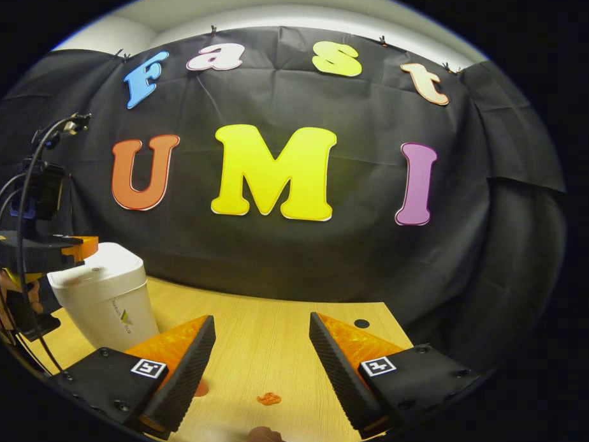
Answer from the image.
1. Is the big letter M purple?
No, the big letter M is yellow.
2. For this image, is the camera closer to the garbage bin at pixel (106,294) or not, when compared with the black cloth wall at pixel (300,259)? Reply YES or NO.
YES.
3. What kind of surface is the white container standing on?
A light wooden tabletop.
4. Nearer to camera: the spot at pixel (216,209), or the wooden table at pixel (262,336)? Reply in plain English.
Of the spot at pixel (216,209) and the wooden table at pixel (262,336), the shallower in depth is the wooden table at pixel (262,336).
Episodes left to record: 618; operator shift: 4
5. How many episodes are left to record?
There are 618 episodes left to record.
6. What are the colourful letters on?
The colourful letters are on the black cloth backdrop.
